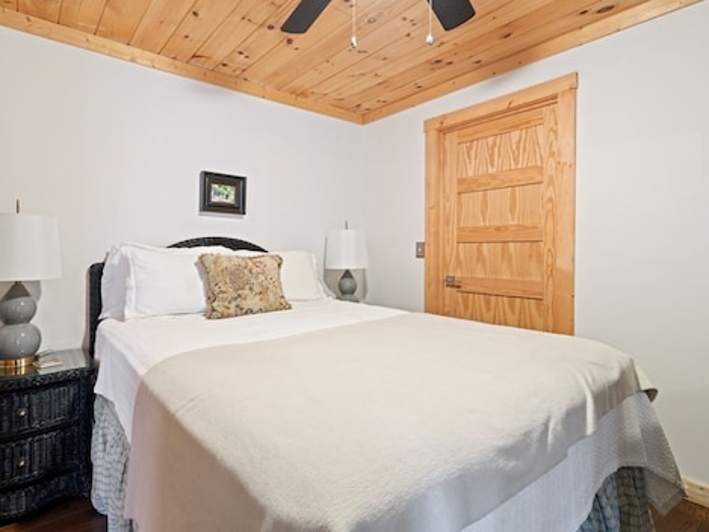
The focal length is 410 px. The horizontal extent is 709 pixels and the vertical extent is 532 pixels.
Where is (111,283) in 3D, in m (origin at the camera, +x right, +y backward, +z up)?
(-1.33, -2.14, -0.09)

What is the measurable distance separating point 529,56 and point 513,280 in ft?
4.60

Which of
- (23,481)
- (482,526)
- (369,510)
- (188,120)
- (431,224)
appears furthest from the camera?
(431,224)

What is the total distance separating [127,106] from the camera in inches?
93.0

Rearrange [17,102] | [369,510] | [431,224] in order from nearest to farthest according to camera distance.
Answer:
1. [369,510]
2. [17,102]
3. [431,224]

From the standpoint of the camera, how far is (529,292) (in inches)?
106

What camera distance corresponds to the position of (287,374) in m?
1.16

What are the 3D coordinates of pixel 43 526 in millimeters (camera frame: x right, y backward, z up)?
(-1326, -1656, -1107)

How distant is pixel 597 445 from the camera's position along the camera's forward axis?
1.34 metres

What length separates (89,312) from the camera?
2.20 meters

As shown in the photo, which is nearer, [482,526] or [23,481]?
[482,526]

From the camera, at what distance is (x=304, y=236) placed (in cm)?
330

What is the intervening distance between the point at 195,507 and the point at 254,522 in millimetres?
243

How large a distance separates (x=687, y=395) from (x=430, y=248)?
168 cm

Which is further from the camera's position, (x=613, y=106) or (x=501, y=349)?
(x=613, y=106)

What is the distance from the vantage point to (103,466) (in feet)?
5.59

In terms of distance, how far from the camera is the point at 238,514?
2.35 ft

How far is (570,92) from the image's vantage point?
248 centimetres

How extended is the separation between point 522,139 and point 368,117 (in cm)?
145

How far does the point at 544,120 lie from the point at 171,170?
2.37 m

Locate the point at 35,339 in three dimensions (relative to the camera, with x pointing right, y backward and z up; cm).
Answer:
(-153, -185, -35)

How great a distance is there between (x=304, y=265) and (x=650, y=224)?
1.95 meters
